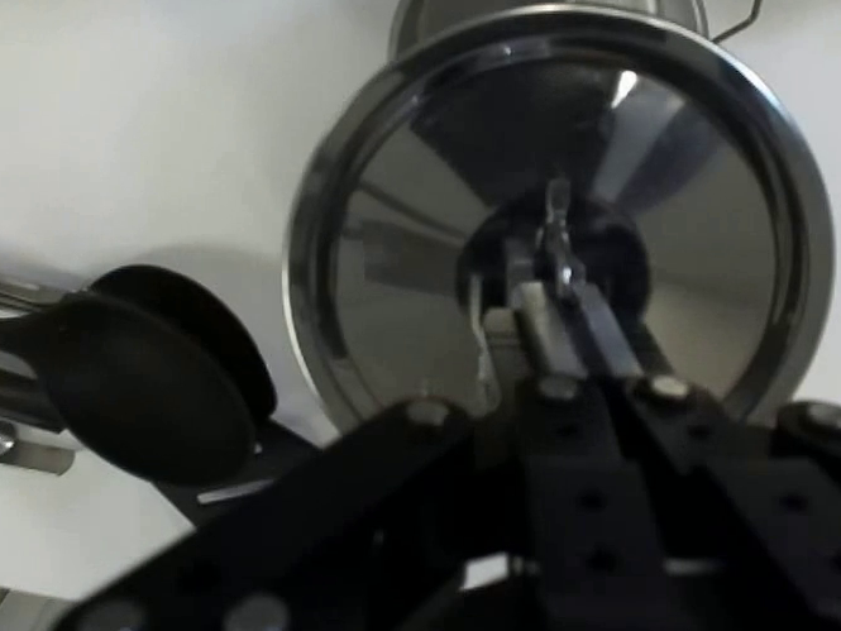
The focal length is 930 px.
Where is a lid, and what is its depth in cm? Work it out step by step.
Position in the image: (582, 95)
Endpoints: (291, 221), (827, 203)
Apparent size = √((827 − 291)² + (221 − 203)²) = 536 px
Physical size ≈ 11.0 cm
Distance = focal length × physical size / apparent size = 930 × 11.0 / 536 = 19.1 cm
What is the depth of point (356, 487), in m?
0.106
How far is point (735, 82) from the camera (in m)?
0.183
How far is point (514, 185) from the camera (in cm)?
19.1
